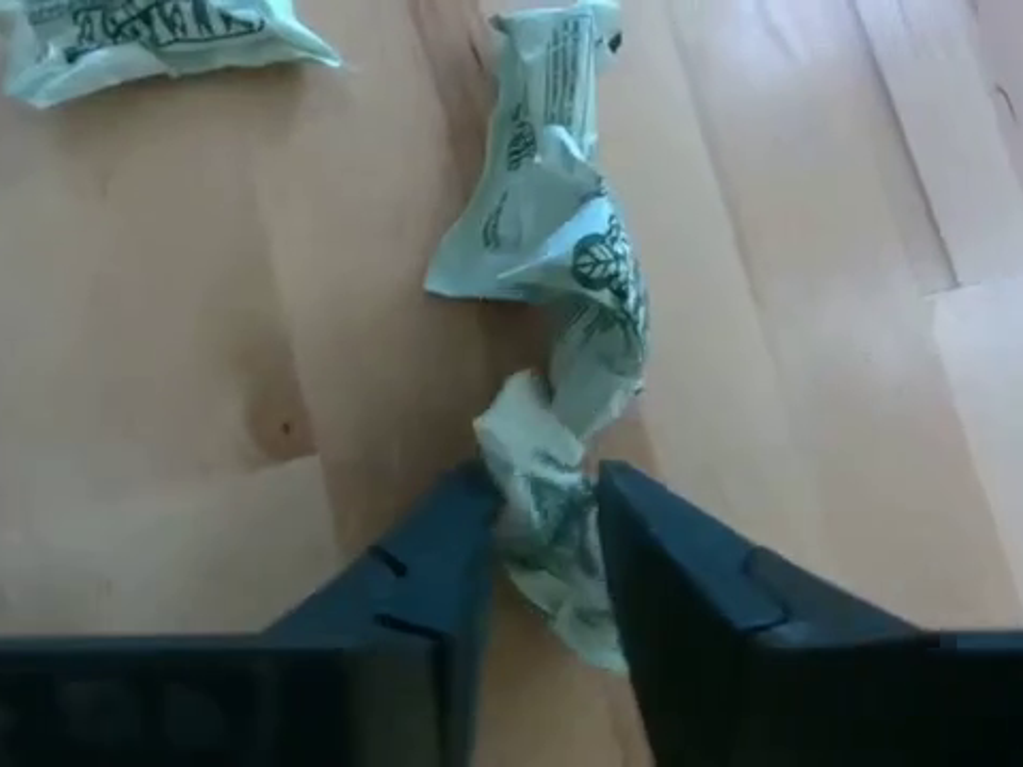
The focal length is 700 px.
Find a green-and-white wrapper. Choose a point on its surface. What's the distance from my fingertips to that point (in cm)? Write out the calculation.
Where the fingertips would meet: at (558, 500), depth ≈ 10.9 cm
Green-and-white wrapper: at (86, 43), depth ≈ 9.8 cm
Forward = object depth - fingertip depth = 9.8 - 10.9 = -1.1 cm
Right of the fingertips ≈ -6.8 cm
Down from the fingertips ≈ -6.7 cm
Total distance = √(forward² + right² + down²) = √((-1.1)² + (-6.8)² + (-6.7)²) = 9.6 cm
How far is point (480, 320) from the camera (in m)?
0.118
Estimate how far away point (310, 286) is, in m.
0.111
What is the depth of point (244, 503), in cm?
10.2
